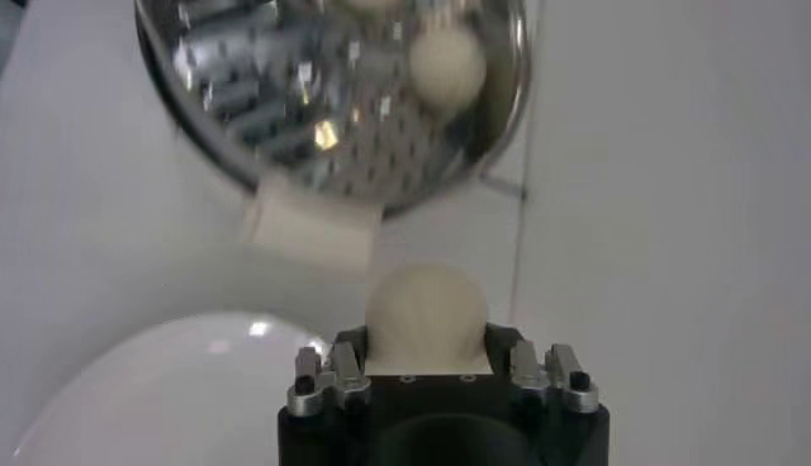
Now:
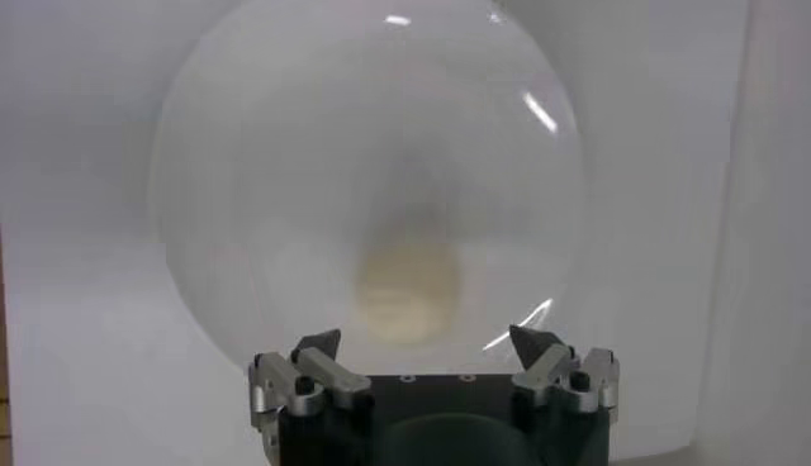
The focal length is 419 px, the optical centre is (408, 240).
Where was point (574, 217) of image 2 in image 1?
out of view
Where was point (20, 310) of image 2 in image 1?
out of view
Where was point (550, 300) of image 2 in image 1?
out of view
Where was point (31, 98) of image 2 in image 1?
out of view
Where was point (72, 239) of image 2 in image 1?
out of view
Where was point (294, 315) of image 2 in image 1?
out of view
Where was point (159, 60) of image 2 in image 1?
[47, 365]
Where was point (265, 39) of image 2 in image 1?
[138, 356]
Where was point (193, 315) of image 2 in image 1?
out of view
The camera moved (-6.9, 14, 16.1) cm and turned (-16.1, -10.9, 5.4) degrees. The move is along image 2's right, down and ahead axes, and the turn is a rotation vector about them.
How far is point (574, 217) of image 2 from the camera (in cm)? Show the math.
In image 1: out of view, so can't triangulate
Depth ≈ 34.3 cm
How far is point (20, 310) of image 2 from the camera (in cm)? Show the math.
In image 1: out of view, so can't triangulate
Depth ≈ 26.5 cm
